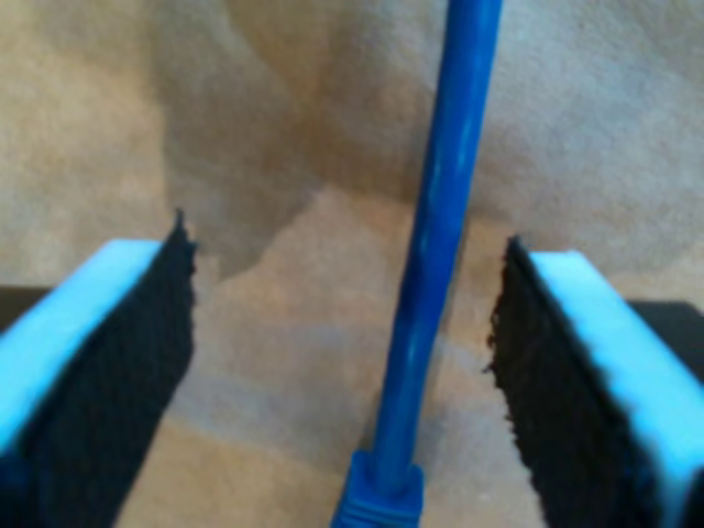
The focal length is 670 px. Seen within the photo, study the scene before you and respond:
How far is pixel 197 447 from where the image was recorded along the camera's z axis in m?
0.134

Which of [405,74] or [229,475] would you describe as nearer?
[405,74]

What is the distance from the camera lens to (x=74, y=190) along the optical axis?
118mm

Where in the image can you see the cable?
(440, 241)

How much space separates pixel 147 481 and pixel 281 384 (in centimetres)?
4.2

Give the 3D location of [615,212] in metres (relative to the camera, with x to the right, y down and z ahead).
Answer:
(0.038, -0.007, 0.102)

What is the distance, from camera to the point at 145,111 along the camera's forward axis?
4.31 inches

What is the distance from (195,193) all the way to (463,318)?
51 mm

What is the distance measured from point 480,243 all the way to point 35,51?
0.077 meters

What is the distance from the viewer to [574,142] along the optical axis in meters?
0.099

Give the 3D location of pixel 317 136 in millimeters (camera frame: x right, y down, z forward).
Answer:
(-7, -20, 106)

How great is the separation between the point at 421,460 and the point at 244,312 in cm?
4.4

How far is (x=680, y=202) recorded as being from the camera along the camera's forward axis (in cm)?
10.0

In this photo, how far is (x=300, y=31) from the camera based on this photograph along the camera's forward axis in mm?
100

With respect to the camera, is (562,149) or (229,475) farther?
(229,475)

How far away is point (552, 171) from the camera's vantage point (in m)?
0.101

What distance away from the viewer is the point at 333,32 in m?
0.099
